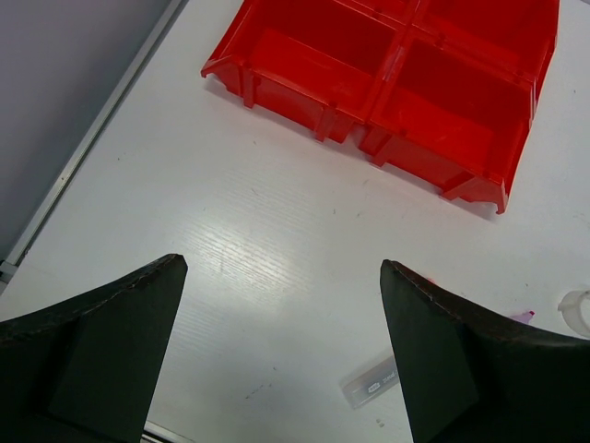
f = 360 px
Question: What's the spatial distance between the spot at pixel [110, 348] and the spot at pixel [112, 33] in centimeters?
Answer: About 42.2 centimetres.

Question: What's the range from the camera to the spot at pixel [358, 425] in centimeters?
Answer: About 35.4 centimetres.

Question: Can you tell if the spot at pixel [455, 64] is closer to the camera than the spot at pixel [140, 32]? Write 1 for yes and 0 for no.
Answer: 1

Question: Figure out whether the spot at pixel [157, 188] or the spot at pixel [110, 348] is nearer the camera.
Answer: The spot at pixel [110, 348].

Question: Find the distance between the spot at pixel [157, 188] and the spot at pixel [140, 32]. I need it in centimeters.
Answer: About 21.1 centimetres.

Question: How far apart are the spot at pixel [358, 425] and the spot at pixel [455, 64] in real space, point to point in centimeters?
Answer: About 37.8 centimetres.

